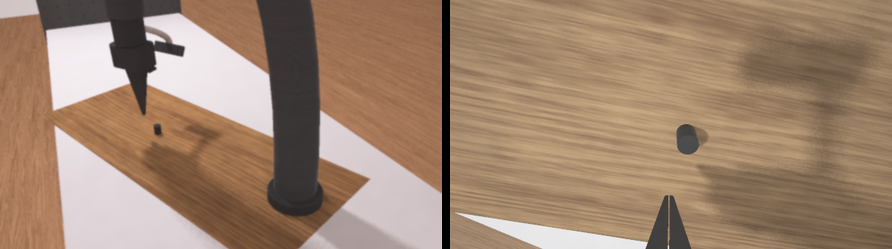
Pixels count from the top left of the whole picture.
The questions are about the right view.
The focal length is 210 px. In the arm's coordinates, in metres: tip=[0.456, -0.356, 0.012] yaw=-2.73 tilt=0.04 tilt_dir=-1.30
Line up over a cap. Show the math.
Cap: at (686, 139)
Going straight down, the gripper lands at: (669, 154)
Gap right in the picture ≈ 0.012 m
Gap up in the picture ≈ 0.025 m
Picture right, in the arm's axes = (cos(yaw), sin(yaw)) = (cos(-2.73), sin(-2.73)) = (-0.916, -0.400)
Picture up, in the arm's axes = (-sin(yaw), cos(yaw)) = (0.400, -0.916)
Move = gap right × picture right + gap up × picture up = 0.012 × (-0.916, -0.400) + 0.025 × (0.400, -0.916) = (-0.001, -0.028) m
Goal = tip + move = (0.456, -0.356) + (-0.001, -0.028) = (0.455, -0.384) m
Length of the move = √((-0.001)² + (-0.028)²) = 0.028 m
Lined up already (within 0.02 m)? 0.028 ≥ 0.02, so no
